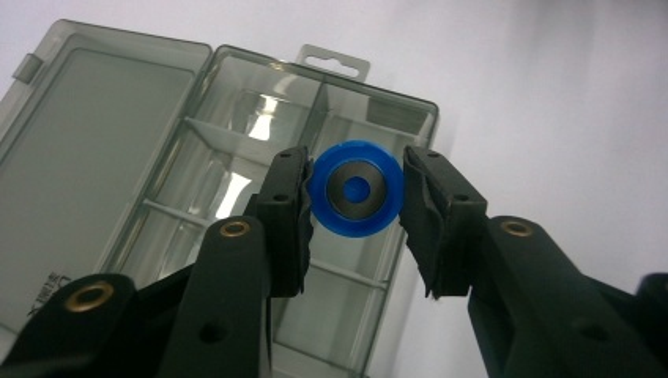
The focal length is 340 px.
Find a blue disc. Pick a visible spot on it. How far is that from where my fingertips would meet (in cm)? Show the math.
Where the fingertips would meet: at (349, 174), depth ≈ 10.8 cm
Blue disc: at (355, 186), depth ≈ 9.6 cm
Ahead = object depth - fingertip depth = 9.6 - 10.8 = -1.2 cm
Right of the fingertips ≈ 0.1 cm
Down from the fingertips ≈ 0.4 cm
Straight-line distance = √(ahead² + right² + down²) = √((-1.2)² + 0.1² + 0.4²) = 1.3 cm
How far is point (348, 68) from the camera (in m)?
0.228
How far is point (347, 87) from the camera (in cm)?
19.1
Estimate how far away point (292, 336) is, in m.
0.191
